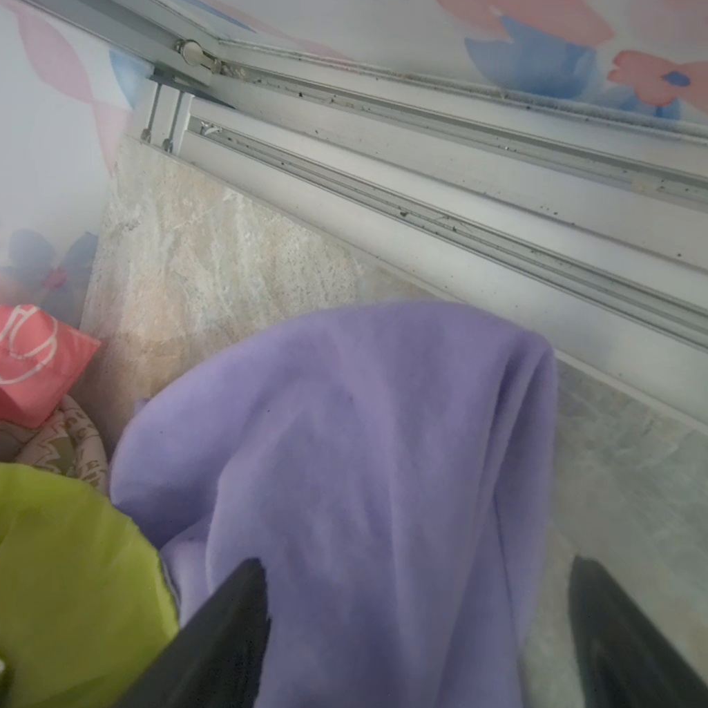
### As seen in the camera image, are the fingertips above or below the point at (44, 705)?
In the camera image, the fingertips are above the point at (44, 705).

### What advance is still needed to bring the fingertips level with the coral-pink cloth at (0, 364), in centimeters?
Still 11.2 cm.

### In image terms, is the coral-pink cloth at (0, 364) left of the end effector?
yes

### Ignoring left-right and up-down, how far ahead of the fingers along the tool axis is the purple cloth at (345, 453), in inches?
That'd be 1.8 in.

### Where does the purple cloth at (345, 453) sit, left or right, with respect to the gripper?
I'd say left.

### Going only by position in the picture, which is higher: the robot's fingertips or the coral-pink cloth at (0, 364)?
The coral-pink cloth at (0, 364) is higher in the picture.

